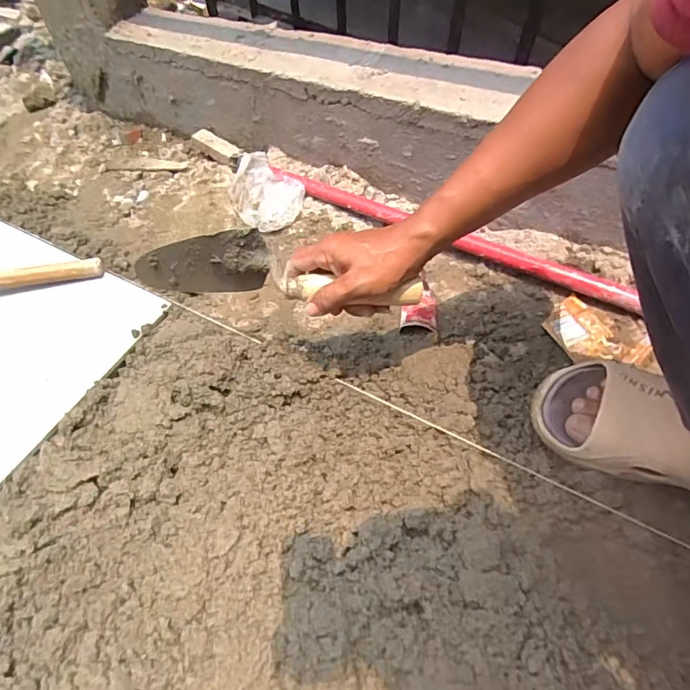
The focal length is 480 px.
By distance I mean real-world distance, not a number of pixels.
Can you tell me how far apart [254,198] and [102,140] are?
378mm

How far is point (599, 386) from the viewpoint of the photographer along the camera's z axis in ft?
1.680

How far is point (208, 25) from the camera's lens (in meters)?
0.697

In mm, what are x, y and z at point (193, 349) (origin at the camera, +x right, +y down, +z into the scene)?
(-184, 3, 565)

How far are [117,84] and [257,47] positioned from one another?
0.305 metres

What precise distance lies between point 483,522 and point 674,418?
0.653 ft

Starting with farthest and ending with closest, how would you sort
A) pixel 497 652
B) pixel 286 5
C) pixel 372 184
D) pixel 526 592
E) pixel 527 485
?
pixel 286 5 → pixel 372 184 → pixel 527 485 → pixel 526 592 → pixel 497 652

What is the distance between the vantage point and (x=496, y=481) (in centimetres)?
50.3

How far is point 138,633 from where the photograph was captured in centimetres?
41.9

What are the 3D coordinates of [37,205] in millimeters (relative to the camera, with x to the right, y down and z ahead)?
(-509, -231, 728)

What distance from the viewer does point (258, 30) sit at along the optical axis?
692 millimetres

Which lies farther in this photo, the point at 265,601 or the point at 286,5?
the point at 286,5

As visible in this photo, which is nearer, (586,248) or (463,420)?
(463,420)

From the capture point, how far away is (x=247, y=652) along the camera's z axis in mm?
412

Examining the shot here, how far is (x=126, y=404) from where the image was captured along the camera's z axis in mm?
539

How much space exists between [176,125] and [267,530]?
708mm

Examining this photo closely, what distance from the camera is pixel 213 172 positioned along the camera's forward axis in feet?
2.534

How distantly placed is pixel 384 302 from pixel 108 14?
2.174ft

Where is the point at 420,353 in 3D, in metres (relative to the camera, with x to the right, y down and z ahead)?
(0.089, 0.007, 0.594)

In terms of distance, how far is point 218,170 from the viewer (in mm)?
774

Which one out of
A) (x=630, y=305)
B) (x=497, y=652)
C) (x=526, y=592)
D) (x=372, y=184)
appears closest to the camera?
(x=497, y=652)

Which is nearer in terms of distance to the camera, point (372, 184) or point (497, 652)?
point (497, 652)

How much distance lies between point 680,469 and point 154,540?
48.0 centimetres
